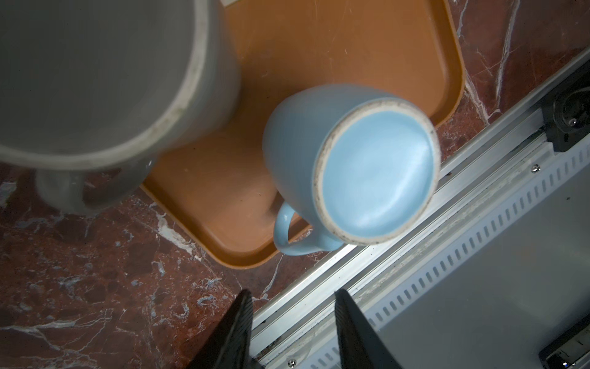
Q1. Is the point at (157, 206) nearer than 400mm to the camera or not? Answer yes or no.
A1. yes

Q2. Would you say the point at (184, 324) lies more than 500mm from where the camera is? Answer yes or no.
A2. no

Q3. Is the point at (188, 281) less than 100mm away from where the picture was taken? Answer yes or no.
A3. no

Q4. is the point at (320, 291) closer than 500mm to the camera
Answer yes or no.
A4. yes

